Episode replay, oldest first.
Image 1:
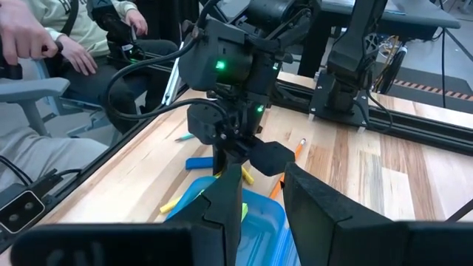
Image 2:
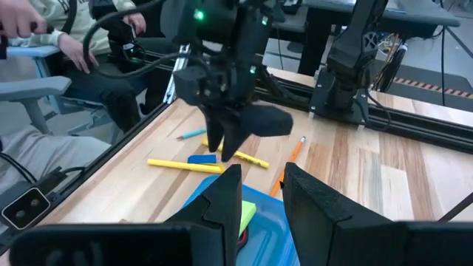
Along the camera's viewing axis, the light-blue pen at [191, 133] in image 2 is 49 centimeters out.
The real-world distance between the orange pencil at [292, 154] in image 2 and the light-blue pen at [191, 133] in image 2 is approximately 21 centimeters.
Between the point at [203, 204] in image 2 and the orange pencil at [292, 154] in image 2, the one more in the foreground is the point at [203, 204] in image 2.
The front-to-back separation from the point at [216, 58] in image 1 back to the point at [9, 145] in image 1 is 39 centimeters.
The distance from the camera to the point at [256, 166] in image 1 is 31 centimeters.
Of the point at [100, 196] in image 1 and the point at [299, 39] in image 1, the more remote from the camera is the point at [100, 196] in image 1.
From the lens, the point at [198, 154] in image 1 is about 45 centimeters away.
